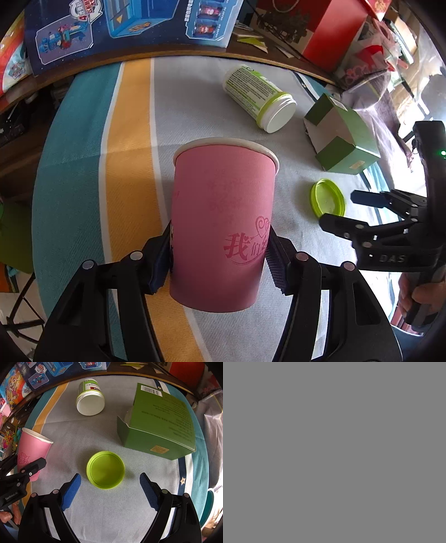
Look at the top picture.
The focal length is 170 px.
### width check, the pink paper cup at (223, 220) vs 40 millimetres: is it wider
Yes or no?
yes

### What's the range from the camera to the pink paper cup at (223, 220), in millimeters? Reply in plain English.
It's about 76 millimetres away.

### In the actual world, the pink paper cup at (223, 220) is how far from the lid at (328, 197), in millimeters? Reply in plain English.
It's about 167 millimetres.

